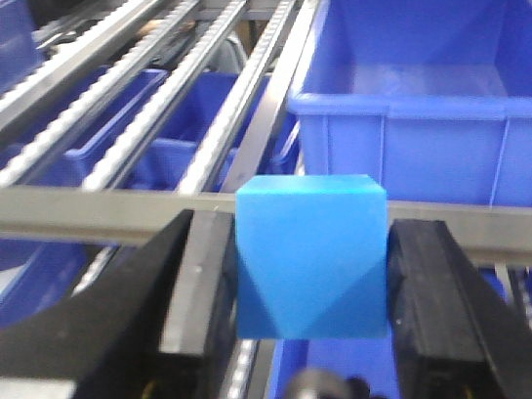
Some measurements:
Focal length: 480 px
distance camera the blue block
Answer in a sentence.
The blue block has a depth from the camera of 109 mm.
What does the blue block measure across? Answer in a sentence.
The blue block measures 33 mm across.
